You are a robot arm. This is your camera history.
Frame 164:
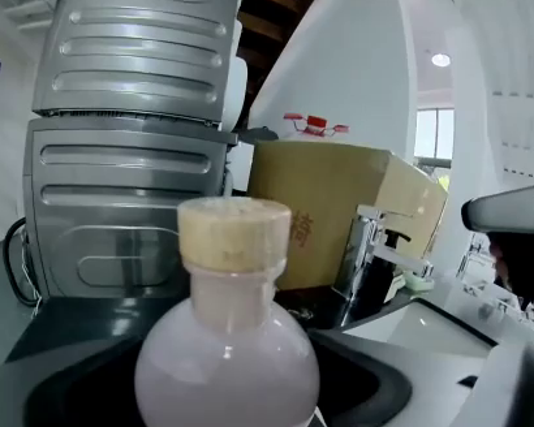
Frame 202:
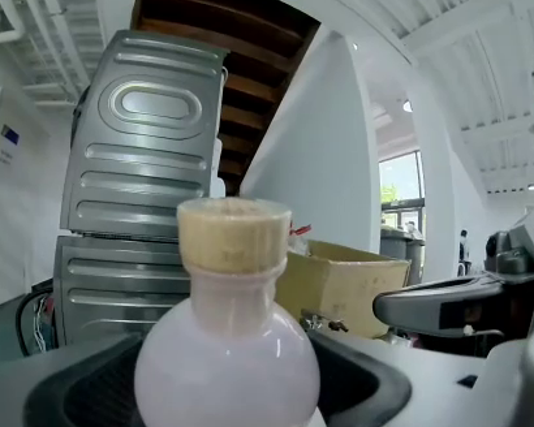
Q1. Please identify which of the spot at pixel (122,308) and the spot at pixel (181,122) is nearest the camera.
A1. That would be the spot at pixel (122,308).

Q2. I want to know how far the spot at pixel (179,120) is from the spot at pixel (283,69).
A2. They're about 49.8 in apart.

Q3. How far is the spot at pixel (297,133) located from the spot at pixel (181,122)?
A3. Roughly 48.3 in.

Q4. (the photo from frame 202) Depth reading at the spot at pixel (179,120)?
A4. About 23.5 in from the camera.

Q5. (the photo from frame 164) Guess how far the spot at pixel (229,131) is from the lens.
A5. It's roughly 22.6 in from the lens.

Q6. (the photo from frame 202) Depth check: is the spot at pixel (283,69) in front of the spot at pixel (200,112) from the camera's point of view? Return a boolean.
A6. False

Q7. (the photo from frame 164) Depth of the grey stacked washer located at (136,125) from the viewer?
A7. About 14.4 in.

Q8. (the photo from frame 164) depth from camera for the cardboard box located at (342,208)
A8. That's 17.3 in.

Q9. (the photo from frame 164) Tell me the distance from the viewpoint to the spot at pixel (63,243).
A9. Roughly 12.3 in.

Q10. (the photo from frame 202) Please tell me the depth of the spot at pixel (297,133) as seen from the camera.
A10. Looks like 64.7 in.

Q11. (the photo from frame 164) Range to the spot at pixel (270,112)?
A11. I'd say 74.2 in.

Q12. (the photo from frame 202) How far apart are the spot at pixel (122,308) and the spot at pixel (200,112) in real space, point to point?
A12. Best guess: 28.0 in.

